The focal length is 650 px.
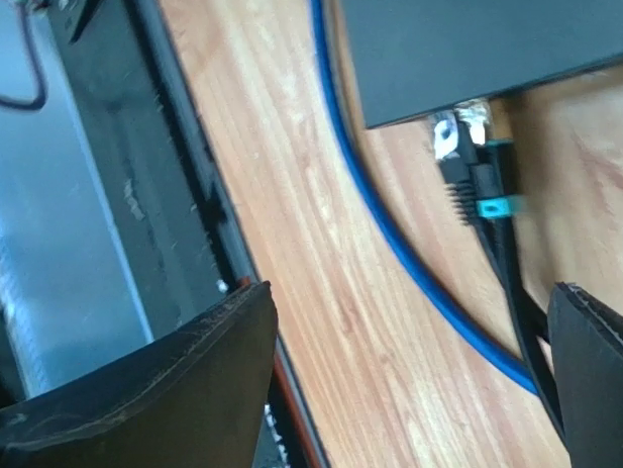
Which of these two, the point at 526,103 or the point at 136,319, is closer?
the point at 526,103

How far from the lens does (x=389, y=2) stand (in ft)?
0.618

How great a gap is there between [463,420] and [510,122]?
0.113 meters

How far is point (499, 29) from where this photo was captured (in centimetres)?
15.8

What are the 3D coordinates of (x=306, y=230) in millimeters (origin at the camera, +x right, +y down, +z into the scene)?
(-1, -1, 301)

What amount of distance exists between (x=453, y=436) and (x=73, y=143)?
392 mm

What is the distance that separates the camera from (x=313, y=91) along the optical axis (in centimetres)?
27.6

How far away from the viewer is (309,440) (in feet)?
1.138

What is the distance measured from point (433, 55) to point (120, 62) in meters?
0.300

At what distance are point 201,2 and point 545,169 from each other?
0.218m

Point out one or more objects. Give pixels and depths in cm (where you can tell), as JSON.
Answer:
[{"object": "black cable", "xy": [520, 303]}, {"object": "blue cable", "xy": [377, 210]}, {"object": "plug", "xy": [476, 160], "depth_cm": 18.5}]

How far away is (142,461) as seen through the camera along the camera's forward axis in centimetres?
8.4

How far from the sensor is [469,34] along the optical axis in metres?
0.167

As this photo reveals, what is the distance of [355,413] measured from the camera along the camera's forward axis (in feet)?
0.974

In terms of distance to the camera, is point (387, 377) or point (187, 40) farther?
point (187, 40)

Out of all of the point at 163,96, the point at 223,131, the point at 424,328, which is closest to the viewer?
the point at 424,328

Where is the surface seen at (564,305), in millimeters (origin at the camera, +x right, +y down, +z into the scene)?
(51, 15, 126)

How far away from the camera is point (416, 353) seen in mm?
255
